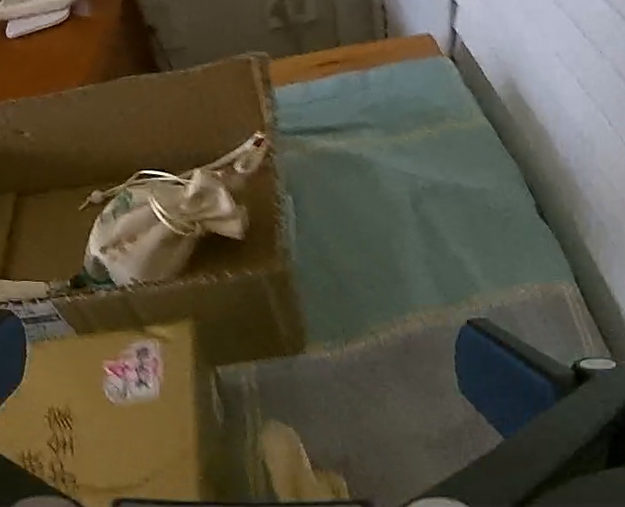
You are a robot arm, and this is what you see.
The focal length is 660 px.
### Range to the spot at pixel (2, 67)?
608mm

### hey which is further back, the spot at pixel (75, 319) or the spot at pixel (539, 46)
The spot at pixel (539, 46)

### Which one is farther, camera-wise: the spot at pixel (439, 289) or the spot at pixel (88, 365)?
The spot at pixel (439, 289)

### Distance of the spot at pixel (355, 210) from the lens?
336mm

